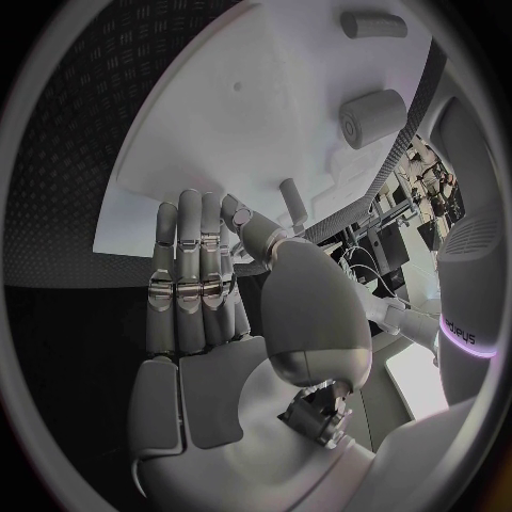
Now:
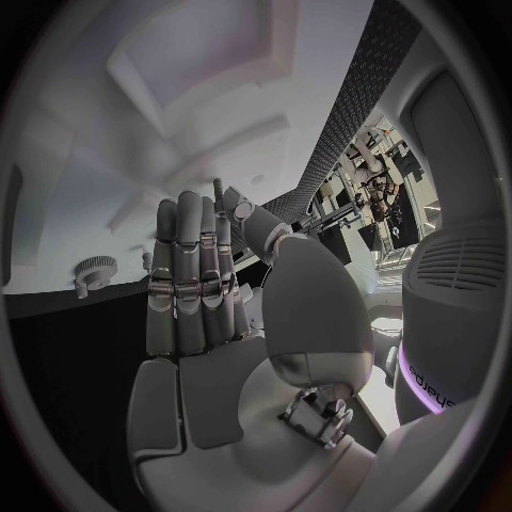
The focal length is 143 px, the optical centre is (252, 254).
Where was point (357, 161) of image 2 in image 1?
[411, 153]
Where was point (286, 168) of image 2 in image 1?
[361, 187]
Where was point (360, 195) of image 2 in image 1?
[416, 190]
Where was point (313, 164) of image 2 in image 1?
[374, 180]
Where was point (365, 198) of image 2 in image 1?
[422, 193]
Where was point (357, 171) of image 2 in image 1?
[411, 164]
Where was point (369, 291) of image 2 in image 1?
[429, 297]
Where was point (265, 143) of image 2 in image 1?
[356, 180]
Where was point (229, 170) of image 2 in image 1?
[340, 192]
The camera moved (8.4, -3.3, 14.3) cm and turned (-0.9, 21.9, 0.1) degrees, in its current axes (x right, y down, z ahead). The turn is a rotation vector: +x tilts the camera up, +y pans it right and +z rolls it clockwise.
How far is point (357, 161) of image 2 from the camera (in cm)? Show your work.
Same point in image 1: (411, 153)
Lens distortion: too large to triangulate
Depth by eye ≈ 176.9 cm
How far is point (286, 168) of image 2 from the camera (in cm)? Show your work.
Same point in image 1: (361, 187)
Lens distortion: too large to triangulate
Depth by eye ≈ 16.7 cm
